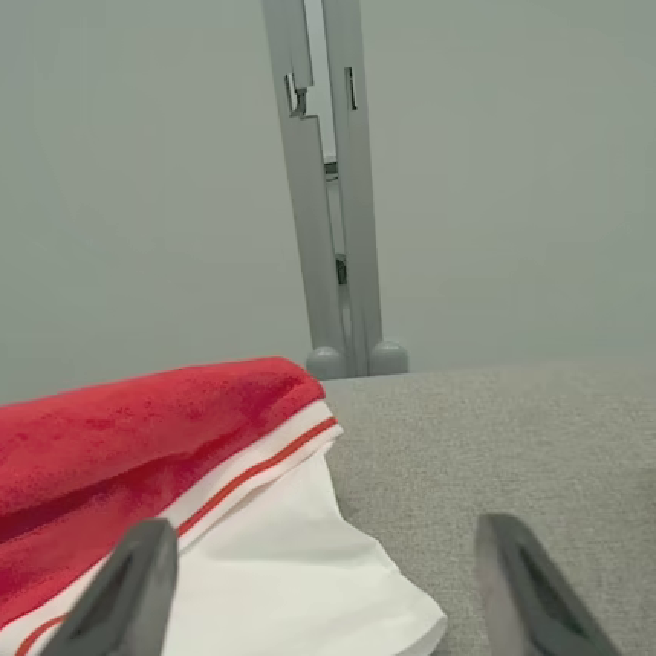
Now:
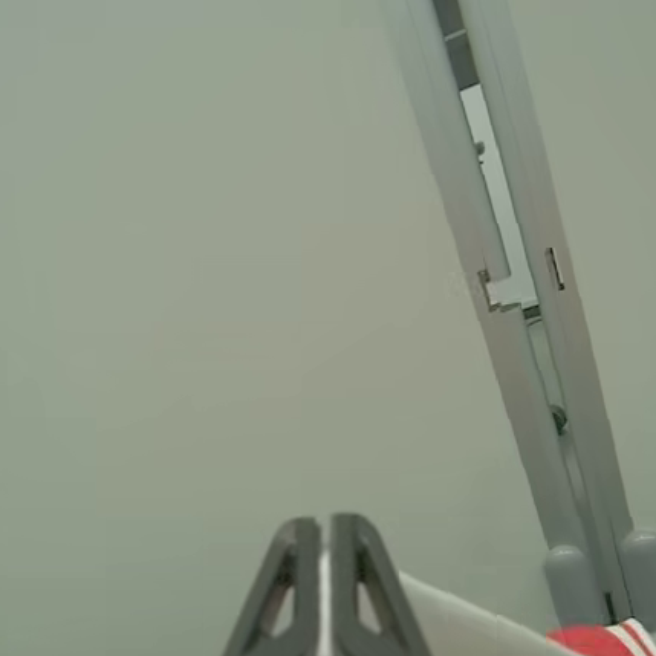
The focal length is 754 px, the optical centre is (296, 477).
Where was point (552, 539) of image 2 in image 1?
[317, 341]
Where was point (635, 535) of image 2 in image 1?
[383, 345]
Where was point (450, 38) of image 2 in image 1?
out of view
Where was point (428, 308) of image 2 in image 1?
[237, 108]
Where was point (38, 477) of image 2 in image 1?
out of view
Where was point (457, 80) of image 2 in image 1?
out of view
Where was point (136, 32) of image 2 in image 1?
out of view
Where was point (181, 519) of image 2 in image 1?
out of view
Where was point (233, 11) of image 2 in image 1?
out of view
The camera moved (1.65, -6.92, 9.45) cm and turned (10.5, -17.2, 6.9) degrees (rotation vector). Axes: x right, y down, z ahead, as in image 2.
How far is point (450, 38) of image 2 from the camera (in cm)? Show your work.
Same point in image 1: out of view, so can't triangulate
Depth ≈ 56.3 cm
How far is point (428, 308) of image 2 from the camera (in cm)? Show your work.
Same point in image 1: (237, 108)
Lens distortion: small
With the camera's turn undone = (237, 108) rotated by (-10.5, 17.2, -6.9) degrees = (428, 259)
Shift in y = 259 - 308 = -49 px
Pixels from centre = 259 - 477 = -218 px
Depth = (focal length · move down - pixels from centre · move ahead) / shift = (754 · (-6.92) - (-218) · 9.45) / (-49) = (-5217.68 - (-2060.1)) / (-49) = -3157.58 / (-49) = 64.4 cm
